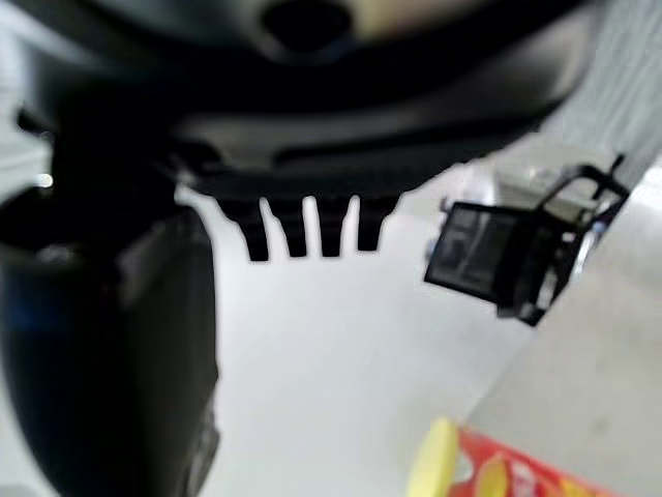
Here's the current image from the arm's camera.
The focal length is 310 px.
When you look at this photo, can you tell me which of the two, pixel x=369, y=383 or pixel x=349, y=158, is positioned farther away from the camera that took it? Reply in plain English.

Pixel x=369, y=383 is the more distant one.

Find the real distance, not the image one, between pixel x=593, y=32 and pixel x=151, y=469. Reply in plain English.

My estimate is 118 millimetres.

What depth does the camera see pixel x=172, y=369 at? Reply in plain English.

Roughly 71 millimetres from the viewpoint.

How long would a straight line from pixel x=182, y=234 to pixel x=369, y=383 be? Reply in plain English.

About 894 millimetres.

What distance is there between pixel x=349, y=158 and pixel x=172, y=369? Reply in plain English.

It comes to 61 millimetres.

